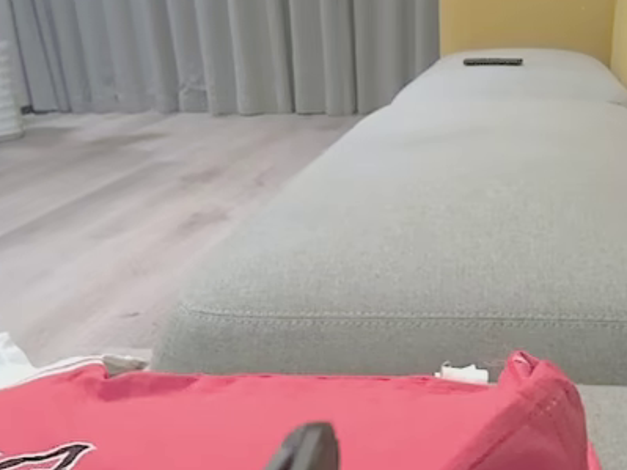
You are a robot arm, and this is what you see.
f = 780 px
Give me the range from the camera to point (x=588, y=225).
2.3 feet
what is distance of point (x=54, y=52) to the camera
13.7 feet
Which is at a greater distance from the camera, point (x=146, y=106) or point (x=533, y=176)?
point (x=146, y=106)
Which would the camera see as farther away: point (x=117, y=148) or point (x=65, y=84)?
point (x=65, y=84)
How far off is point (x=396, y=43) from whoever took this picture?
12.3 feet
